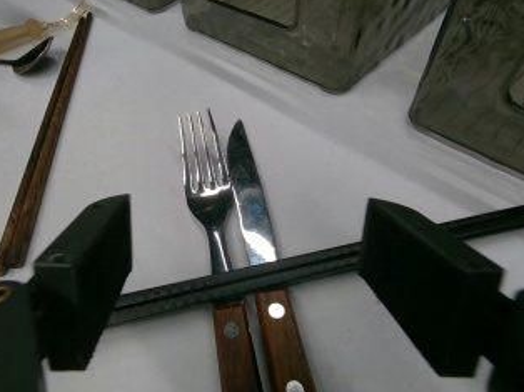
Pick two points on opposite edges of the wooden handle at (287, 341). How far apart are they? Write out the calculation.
Actual size ≈ 1.4 cm
Opposite edges: (263, 346), (301, 339)
Size in pixels = √((301 − 263)² + (346 − 339)²) = 39 px
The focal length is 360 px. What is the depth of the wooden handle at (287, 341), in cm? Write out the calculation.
Distance = focal length × actual size ÷ size in pixels = 360 × 1.4 ÷ 39 = 12.9 cm
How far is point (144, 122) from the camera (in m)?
0.23
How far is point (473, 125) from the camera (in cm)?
16.7
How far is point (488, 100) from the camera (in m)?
0.16
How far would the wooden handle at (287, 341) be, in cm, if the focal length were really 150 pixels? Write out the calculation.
Distance = focal length × actual size ÷ size in pixels = 150 × 1.4 ÷ 39 = 5.4 cm
